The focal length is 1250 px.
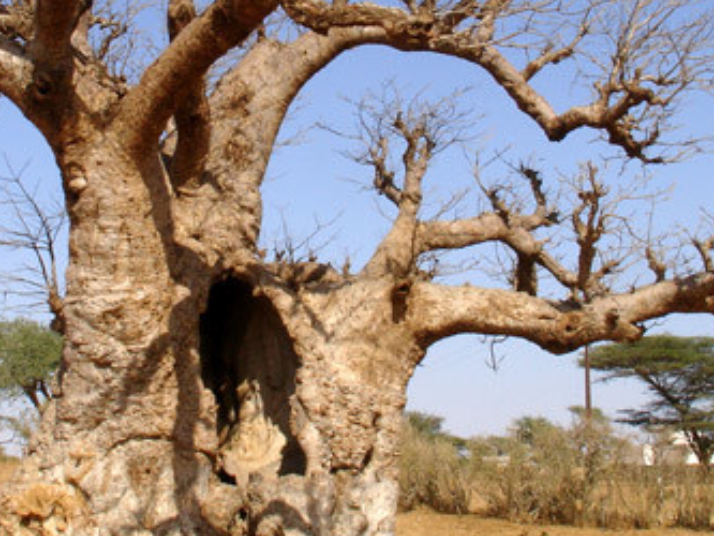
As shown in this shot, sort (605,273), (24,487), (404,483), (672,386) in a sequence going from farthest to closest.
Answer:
(672,386), (404,483), (605,273), (24,487)

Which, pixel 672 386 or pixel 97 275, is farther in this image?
pixel 672 386

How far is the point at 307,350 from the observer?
9.15 m

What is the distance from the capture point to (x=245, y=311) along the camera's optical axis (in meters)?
10.7

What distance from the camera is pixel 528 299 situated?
984cm

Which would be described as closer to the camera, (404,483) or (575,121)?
(575,121)

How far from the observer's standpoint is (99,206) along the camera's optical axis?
28.5 feet

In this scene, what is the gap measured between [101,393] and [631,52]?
15.4 feet

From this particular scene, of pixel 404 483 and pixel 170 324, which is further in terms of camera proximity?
pixel 404 483

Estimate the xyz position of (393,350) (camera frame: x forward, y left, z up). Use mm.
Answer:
(9416, -266, -606)

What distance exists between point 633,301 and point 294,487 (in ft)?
10.2

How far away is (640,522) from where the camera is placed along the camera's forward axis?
14.5 metres

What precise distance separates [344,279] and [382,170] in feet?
4.59

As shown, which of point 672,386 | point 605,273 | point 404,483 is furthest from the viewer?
point 672,386

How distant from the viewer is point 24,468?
8.70 m

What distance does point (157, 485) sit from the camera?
879cm

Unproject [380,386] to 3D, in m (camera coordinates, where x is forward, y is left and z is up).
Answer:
(9.25, -0.17, -0.86)

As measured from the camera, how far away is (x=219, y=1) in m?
7.79

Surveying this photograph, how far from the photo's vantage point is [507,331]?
32.2 ft

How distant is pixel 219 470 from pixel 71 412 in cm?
147

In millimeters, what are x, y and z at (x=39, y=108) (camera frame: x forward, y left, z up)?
(8719, 2249, 1129)

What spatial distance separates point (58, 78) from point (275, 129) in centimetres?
200

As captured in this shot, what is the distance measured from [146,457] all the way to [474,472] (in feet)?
27.0
